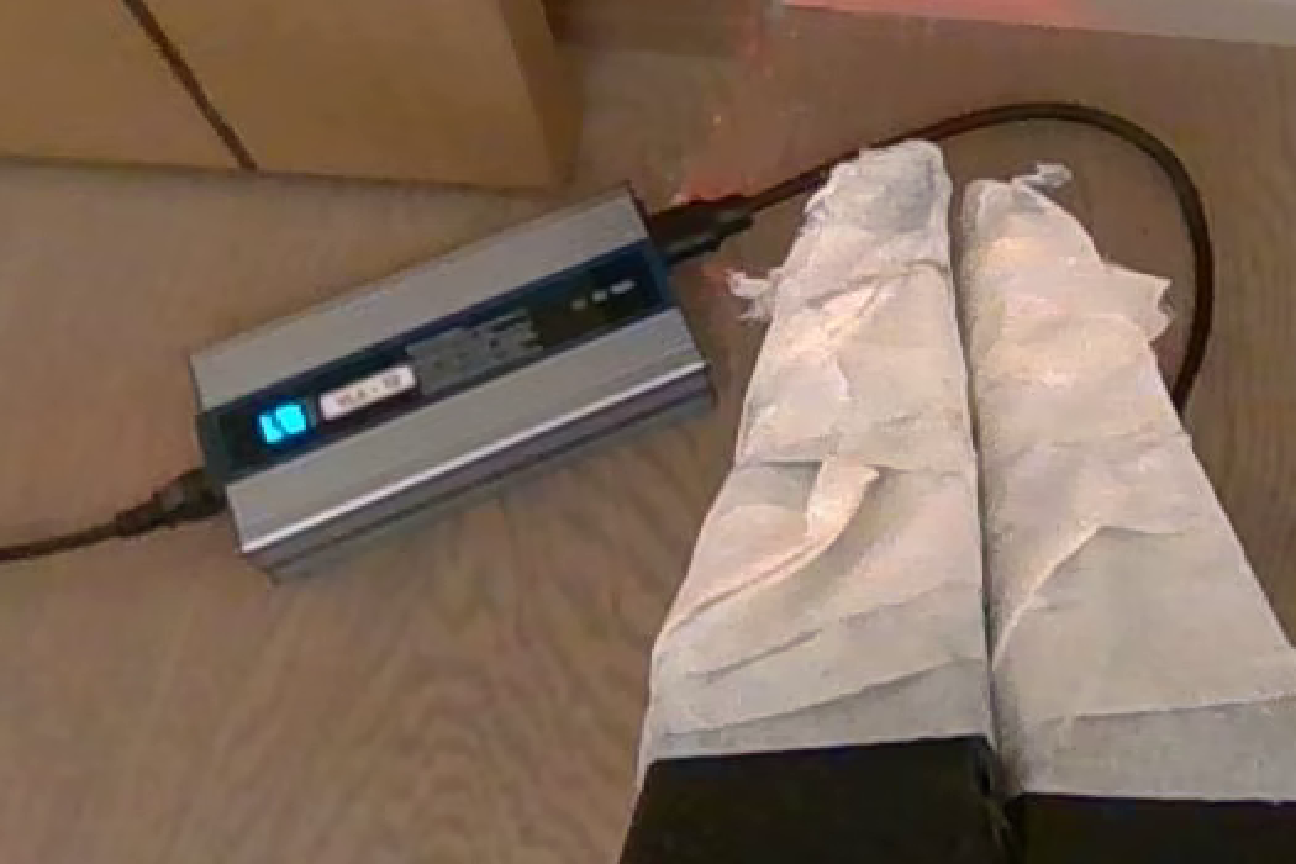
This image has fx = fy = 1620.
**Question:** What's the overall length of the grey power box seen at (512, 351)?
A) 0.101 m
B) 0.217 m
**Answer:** B

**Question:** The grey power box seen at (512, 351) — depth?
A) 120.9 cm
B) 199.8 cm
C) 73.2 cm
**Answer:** C

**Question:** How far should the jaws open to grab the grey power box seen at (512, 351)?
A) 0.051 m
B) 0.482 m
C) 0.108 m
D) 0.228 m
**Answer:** C

